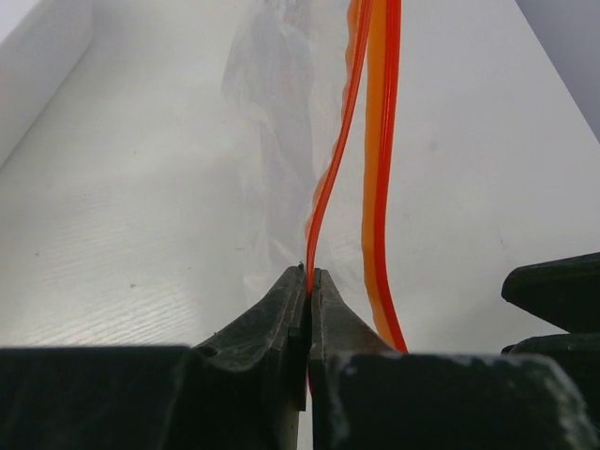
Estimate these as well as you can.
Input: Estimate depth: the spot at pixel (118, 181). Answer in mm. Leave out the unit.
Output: 346
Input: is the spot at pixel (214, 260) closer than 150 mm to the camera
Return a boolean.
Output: false
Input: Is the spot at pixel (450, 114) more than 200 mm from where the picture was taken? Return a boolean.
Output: true
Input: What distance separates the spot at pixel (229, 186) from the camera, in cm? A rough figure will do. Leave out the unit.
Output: 38
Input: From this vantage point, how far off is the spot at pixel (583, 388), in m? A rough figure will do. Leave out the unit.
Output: 0.11
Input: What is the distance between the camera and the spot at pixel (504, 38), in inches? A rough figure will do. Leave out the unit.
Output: 24
